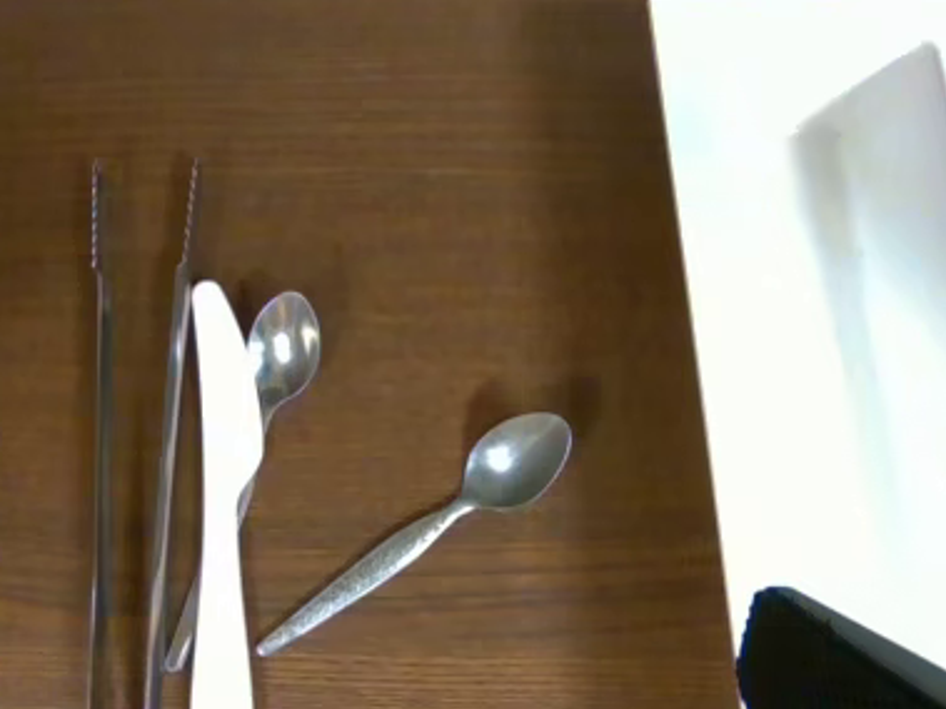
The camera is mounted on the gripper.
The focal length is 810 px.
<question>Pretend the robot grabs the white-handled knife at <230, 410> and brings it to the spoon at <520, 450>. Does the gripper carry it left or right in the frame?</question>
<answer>Right</answer>
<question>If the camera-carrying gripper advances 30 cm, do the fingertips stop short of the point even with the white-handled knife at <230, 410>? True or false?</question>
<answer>False</answer>
